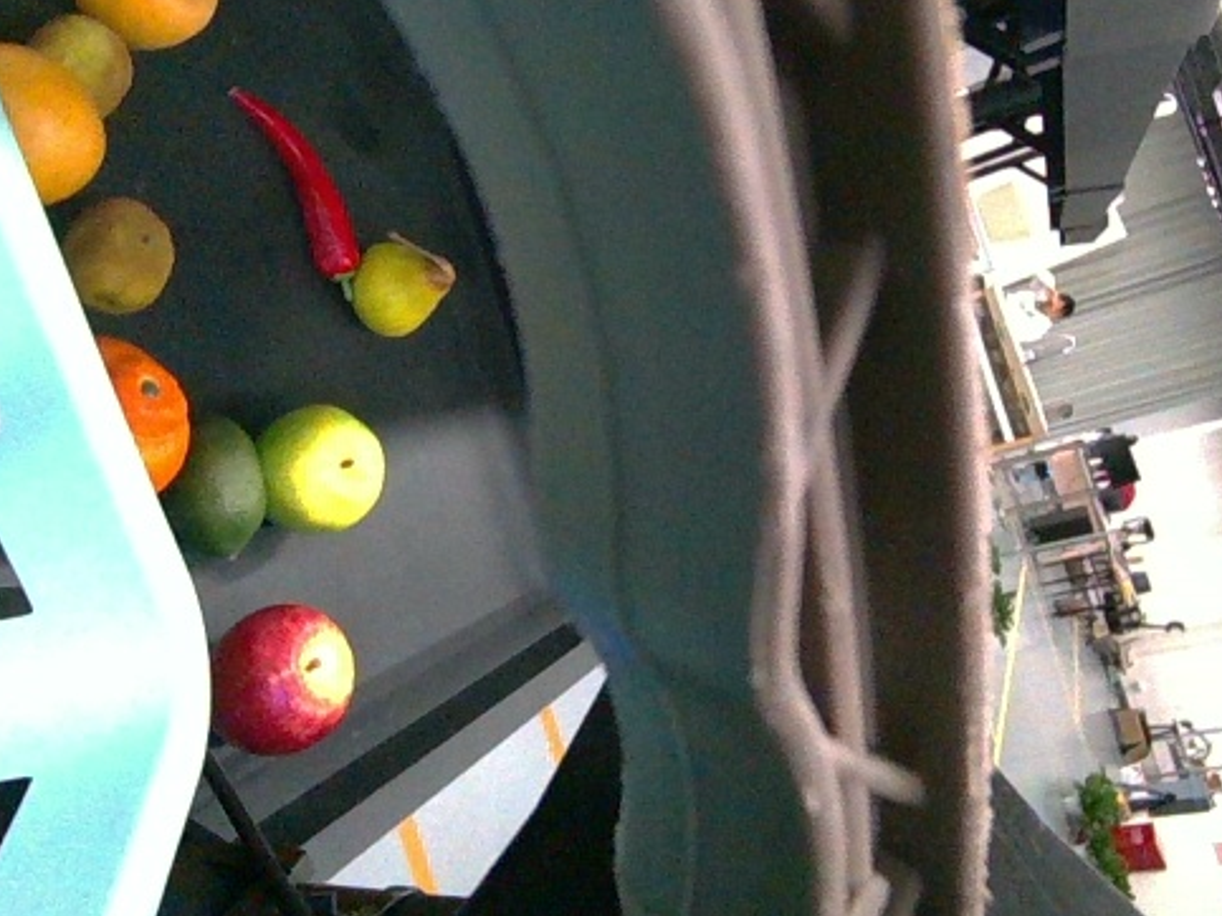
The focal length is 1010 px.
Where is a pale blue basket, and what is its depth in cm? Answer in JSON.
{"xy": [69, 704], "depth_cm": 23.2}
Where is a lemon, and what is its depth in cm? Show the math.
Position in the image: (322, 456)
Endpoints: (322, 406), (322, 530)
Size in the image = 530 - 406 = 124 px
True size: about 7.6 cm
Distance from the camera = focal length * true size / size in the image = 1010 * 7.6 / 124 = 61.9 cm
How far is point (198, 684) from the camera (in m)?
0.237
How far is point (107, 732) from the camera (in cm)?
23.0
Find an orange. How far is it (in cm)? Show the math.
Position in the image: (51, 110)
Endpoints: (25, 46), (82, 186)
Size in the image = sqrt((82 - 25)^2 + (186 - 46)^2) = 151 px
True size: about 7.1 cm
Distance from the camera = focal length * true size / size in the image = 1010 * 7.1 / 151 = 47.5 cm
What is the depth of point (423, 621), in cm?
73.7
